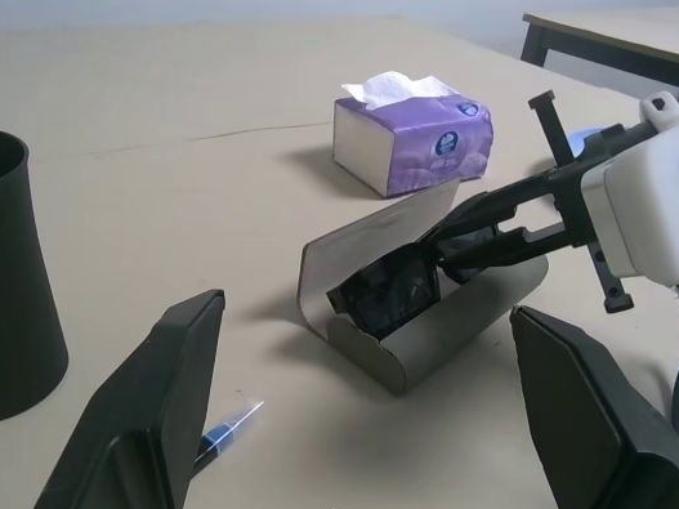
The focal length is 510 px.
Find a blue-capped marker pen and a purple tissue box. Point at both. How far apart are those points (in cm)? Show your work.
Blue-capped marker pen: pixel (218, 438), depth ~ 24.1 cm
Purple tissue box: pixel (407, 146), depth ~ 42.7 cm
Offset in the image plane ~ 22.6 cm
Depth offset = 42.7 - 24.1 = 18.6 cm
Straight-line distance = sqrt(offset in the image plane**2 + depth offset**2) = sqrt(22.6**2 + 18.6**2) = 29.3 cm
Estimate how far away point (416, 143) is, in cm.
43.0
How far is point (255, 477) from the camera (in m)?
0.233
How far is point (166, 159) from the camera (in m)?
0.498
